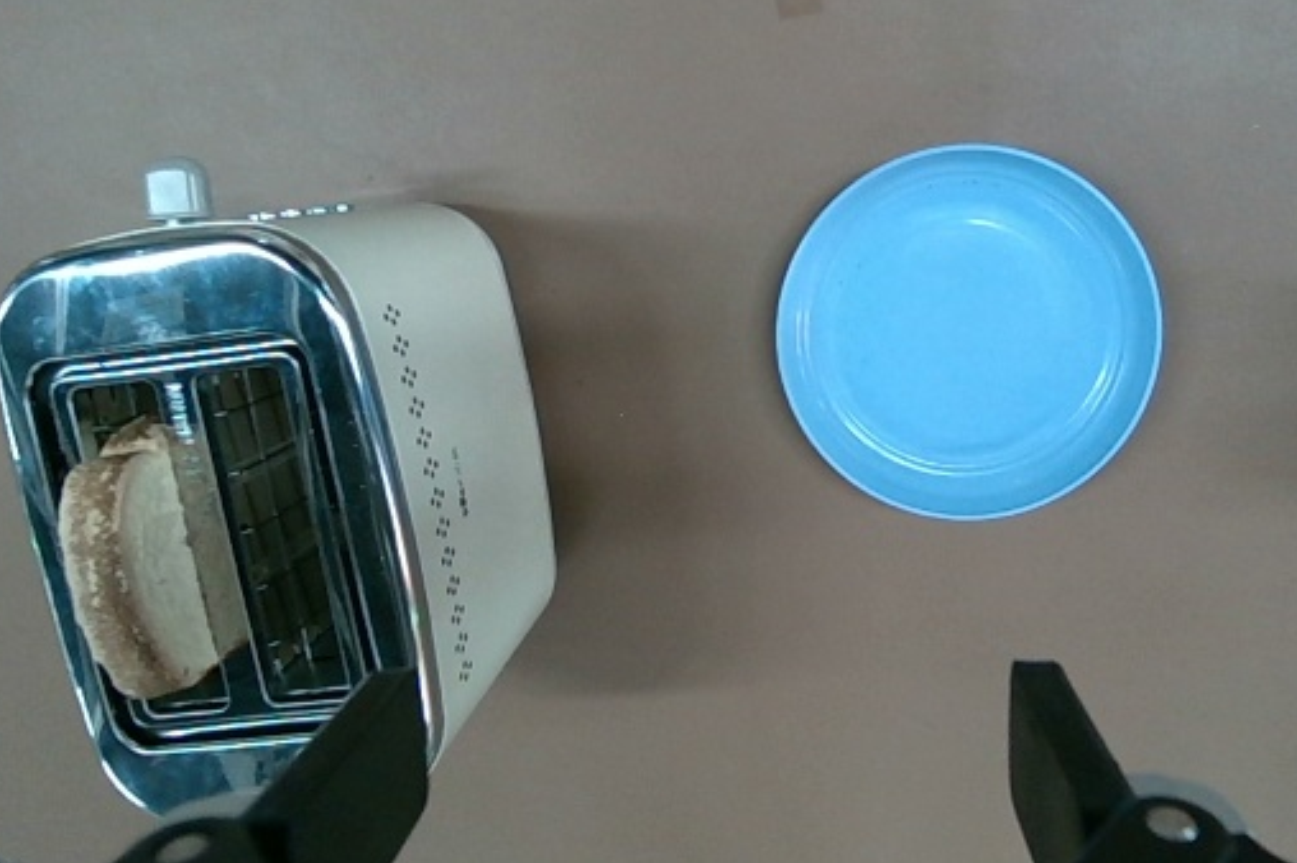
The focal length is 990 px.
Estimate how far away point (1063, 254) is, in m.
0.515
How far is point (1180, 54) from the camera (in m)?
0.506
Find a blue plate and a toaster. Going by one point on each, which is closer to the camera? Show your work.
Blue plate: pixel (968, 300), depth ≈ 52.4 cm
Toaster: pixel (333, 353), depth ≈ 37.3 cm
Comparison: 37.3 < 52.4
Closer: toaster
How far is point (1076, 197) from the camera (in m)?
0.504
